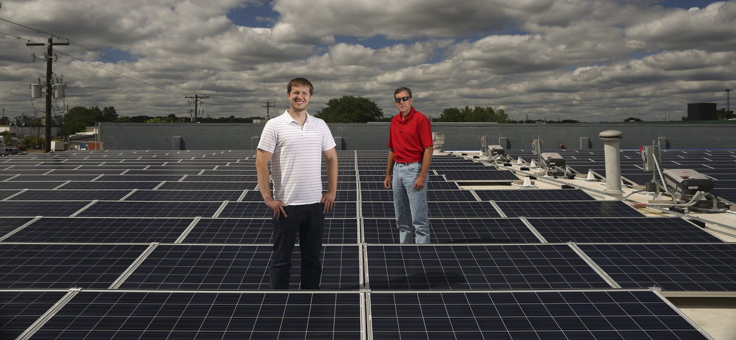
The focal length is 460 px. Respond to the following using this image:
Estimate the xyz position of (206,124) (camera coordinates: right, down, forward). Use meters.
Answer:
(-16.31, -4.54, 46.91)

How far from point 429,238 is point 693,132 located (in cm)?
5080

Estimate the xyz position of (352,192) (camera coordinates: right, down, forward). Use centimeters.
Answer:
(-38, 56, 1149)

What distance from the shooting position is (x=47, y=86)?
4228 cm

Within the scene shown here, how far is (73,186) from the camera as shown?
1287cm

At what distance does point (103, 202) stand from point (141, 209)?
3.68ft

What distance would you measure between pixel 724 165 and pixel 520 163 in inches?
374

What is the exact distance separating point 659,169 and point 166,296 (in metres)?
12.4

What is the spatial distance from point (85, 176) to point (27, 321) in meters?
14.8

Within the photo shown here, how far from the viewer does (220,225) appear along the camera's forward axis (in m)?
7.12

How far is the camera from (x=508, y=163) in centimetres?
2692

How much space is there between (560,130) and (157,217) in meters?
45.6

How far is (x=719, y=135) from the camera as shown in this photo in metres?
46.5

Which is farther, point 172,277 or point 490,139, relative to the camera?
point 490,139

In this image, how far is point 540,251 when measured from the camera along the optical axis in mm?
5336

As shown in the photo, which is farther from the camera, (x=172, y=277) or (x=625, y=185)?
(x=625, y=185)

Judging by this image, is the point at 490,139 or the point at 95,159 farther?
the point at 490,139

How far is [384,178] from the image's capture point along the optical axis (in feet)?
49.9

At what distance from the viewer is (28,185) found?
13.8 m

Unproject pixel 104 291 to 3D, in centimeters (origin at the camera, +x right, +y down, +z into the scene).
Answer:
(-220, 101, 388)

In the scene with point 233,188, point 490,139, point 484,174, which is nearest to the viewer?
point 233,188

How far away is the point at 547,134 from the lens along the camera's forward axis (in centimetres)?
4691

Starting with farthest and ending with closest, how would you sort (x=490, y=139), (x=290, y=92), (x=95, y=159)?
1. (x=490, y=139)
2. (x=95, y=159)
3. (x=290, y=92)
